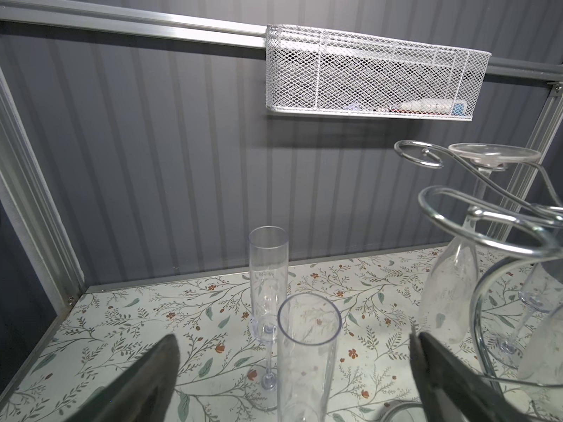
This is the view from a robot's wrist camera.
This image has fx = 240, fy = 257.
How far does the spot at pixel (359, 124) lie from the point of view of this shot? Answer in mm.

529 millimeters

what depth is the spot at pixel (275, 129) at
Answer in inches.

19.7 inches

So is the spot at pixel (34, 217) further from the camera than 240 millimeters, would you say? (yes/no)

yes

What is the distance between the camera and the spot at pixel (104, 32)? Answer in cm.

39.1 centimeters

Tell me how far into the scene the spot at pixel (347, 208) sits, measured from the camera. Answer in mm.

617 millimeters

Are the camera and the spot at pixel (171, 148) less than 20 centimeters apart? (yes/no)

no

